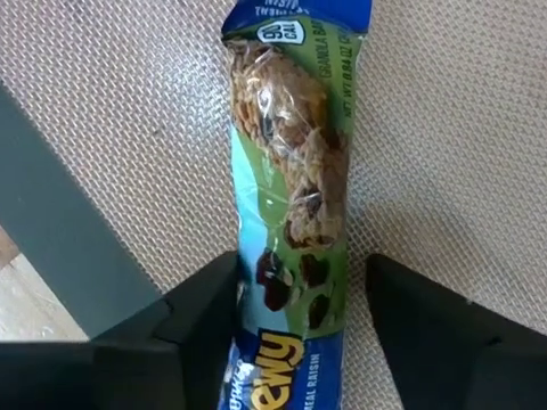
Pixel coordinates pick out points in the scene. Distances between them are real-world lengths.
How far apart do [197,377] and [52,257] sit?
0.07 meters

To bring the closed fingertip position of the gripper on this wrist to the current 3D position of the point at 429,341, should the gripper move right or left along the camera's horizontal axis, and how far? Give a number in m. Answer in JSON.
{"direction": "right", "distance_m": 0.020}

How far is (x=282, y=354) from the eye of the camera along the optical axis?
0.09 metres

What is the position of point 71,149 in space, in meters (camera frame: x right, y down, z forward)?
(-0.061, -0.017, 0.111)

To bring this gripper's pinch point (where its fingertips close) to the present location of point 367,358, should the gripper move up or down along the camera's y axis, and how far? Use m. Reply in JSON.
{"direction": "down", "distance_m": 0.028}

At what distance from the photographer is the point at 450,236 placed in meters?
0.11

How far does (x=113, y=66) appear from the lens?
0.11m

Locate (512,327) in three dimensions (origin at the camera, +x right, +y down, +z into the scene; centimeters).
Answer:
(4.2, 2.1, 6.3)

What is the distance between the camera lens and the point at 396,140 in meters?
0.11

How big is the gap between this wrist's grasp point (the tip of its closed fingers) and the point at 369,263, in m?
0.02

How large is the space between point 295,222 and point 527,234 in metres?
0.07

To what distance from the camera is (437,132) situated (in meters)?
0.11

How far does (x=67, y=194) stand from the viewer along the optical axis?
112mm

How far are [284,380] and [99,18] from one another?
11.3 centimetres

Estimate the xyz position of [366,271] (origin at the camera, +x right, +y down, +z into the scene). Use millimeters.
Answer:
(28, 20, 111)

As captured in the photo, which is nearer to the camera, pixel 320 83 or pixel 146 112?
pixel 320 83

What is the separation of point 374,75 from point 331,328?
7.2 centimetres

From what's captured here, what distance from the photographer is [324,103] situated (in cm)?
8.6

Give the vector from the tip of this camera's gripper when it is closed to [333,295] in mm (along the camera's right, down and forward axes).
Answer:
(4, 2, -19)

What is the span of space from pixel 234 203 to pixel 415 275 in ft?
0.18

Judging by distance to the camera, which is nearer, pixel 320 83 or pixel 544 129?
pixel 320 83

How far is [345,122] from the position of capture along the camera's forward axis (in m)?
0.09

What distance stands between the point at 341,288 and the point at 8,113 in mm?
110

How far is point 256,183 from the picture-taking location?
88mm
